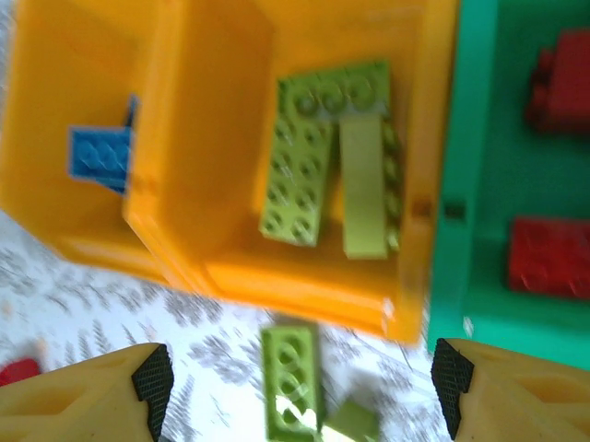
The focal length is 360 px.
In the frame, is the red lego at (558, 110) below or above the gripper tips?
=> above
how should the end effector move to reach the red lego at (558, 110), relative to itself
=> right by 100 millimetres, up by 52 millimetres, forward by 72 millimetres
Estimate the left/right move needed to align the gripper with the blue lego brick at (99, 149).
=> left by 120 millimetres
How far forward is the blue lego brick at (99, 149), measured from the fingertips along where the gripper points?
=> 145 millimetres
